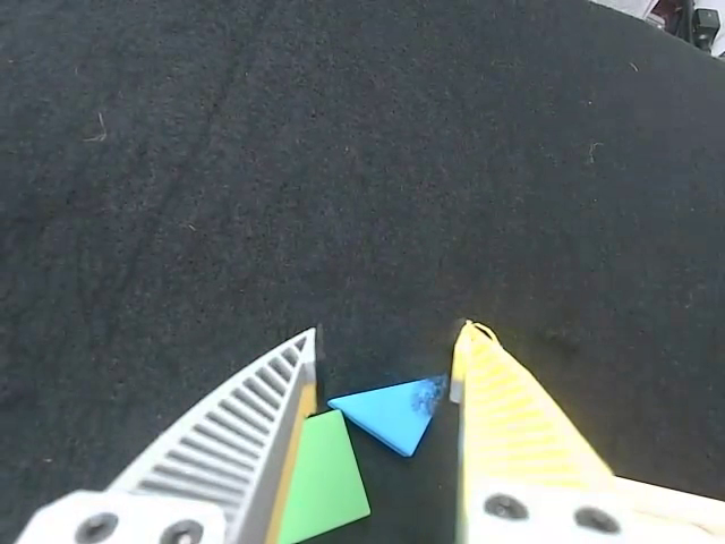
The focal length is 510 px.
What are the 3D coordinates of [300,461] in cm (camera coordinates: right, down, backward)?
(-1.6, 6.4, -16.8)

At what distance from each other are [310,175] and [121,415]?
0.116 meters

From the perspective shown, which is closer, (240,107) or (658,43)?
(240,107)

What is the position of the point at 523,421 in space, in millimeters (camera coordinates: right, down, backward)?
(35, 31, -103)

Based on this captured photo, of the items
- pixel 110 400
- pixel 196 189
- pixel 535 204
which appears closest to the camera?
pixel 110 400

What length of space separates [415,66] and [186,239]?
0.461 ft

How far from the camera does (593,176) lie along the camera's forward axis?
0.251m

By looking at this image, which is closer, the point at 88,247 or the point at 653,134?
the point at 88,247

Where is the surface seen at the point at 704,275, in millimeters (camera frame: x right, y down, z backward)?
(167, 5, -243)

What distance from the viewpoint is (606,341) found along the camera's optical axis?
220 mm

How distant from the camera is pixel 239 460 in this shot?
0.300ft

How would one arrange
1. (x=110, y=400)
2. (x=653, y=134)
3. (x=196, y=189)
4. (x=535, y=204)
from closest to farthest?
(x=110, y=400)
(x=196, y=189)
(x=535, y=204)
(x=653, y=134)

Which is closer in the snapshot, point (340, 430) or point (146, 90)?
point (340, 430)

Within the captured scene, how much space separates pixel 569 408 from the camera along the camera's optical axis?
8.07 inches

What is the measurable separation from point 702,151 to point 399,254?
186 millimetres

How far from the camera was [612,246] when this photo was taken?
0.782 feet

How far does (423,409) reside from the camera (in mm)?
187

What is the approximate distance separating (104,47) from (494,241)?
7.33 inches

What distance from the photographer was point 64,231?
18.7cm

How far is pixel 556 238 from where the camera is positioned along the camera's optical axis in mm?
234

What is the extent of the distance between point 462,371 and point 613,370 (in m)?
0.120

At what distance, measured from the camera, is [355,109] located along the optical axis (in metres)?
0.236

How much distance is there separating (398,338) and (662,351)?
11.9 centimetres
